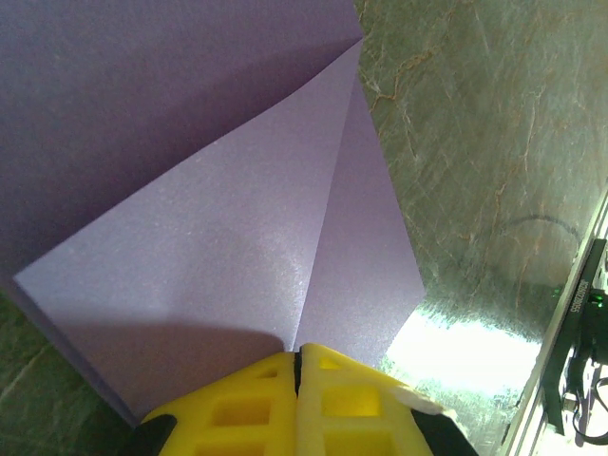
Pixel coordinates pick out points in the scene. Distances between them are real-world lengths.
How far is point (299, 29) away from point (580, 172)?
33.4 cm

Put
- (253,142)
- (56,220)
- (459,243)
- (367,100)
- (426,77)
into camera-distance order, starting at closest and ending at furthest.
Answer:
(56,220) < (253,142) < (367,100) < (426,77) < (459,243)

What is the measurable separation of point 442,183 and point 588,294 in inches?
11.37

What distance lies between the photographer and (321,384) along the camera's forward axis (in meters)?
0.071

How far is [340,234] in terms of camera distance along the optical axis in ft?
0.344

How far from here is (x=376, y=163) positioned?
0.376 feet

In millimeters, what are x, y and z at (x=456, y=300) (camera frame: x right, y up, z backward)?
(68, -31, -162)

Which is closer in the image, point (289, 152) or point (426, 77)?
point (289, 152)

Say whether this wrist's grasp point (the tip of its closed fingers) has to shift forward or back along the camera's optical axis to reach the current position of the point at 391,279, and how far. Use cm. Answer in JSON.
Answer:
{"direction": "forward", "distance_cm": 3.2}

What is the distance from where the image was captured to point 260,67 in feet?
0.267

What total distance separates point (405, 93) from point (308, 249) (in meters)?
0.066

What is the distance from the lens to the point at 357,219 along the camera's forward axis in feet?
0.361

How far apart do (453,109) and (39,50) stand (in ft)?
0.453

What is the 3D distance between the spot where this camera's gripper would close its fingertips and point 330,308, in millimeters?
18

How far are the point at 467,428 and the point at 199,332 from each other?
6.65 inches

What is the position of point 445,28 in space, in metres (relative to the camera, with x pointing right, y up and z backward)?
(0.055, 0.075, -0.139)

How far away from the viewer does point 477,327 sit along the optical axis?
0.597ft

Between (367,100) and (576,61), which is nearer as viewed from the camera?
(367,100)

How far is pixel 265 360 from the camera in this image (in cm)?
8.3

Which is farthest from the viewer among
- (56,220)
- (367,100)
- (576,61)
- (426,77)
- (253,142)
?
(576,61)

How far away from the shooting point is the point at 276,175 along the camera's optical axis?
85 mm

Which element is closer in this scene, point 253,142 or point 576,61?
point 253,142

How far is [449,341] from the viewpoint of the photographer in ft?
0.527

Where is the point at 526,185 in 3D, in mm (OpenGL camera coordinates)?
(135, 26, -219)

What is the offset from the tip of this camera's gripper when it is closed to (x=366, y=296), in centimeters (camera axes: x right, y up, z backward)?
(2.0, 1.4, -2.3)

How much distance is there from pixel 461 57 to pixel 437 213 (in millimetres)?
64

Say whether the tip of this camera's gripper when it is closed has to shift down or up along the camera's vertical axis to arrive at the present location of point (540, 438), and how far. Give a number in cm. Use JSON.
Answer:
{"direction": "down", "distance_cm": 12.6}
